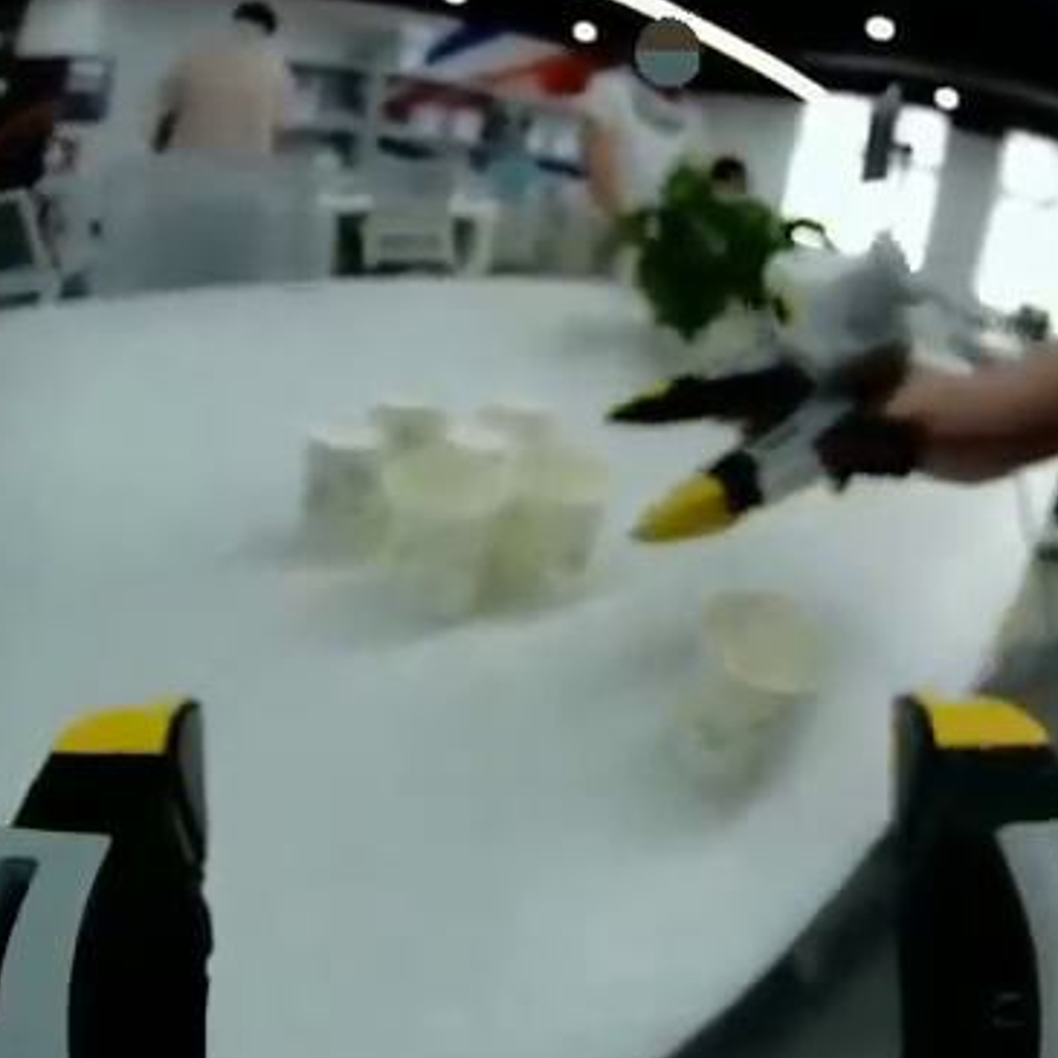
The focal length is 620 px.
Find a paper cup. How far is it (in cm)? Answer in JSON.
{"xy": [563, 482], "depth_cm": 37.5}
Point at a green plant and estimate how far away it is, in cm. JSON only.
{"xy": [705, 244], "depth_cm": 79.8}
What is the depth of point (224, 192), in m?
0.990
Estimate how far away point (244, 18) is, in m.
1.811
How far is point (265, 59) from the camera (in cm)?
187.7
